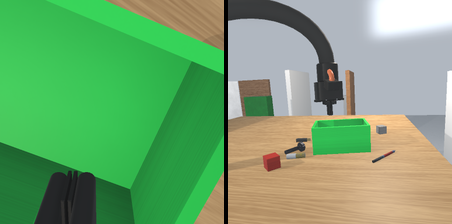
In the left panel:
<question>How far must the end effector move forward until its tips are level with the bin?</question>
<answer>101 millimeters</answer>
